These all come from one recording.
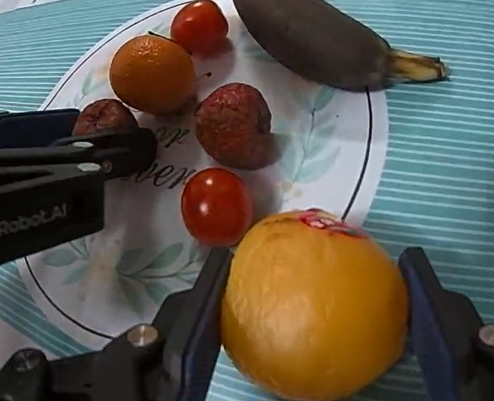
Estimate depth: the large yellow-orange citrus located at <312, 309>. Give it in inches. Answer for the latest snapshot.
3.4 inches
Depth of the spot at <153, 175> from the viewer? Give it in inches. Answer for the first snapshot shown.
7.2 inches
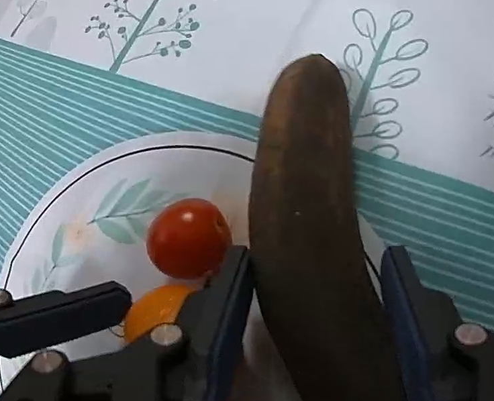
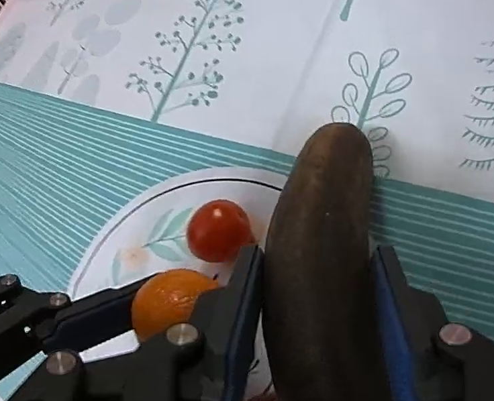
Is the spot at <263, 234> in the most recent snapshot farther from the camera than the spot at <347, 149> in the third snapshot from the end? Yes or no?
Yes
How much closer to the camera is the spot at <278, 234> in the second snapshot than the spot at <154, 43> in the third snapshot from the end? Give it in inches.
2.1 inches
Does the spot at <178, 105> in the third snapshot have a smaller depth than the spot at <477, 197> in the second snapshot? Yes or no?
No
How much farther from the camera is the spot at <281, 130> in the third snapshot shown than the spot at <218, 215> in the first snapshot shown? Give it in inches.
2.6 inches
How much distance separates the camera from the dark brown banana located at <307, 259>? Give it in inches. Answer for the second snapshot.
4.3 inches
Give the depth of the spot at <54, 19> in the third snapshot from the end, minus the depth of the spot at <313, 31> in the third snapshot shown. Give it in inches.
2.5 inches
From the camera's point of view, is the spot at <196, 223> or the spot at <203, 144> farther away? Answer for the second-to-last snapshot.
The spot at <203, 144>
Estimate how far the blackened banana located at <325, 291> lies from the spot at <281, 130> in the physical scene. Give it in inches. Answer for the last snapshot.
4.6 inches
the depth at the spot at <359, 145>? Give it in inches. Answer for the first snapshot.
6.2 inches
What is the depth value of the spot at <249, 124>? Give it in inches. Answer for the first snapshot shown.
5.9 inches
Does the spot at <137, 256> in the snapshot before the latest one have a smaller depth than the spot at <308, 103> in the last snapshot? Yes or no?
Yes
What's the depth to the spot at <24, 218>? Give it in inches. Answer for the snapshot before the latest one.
7.6 inches
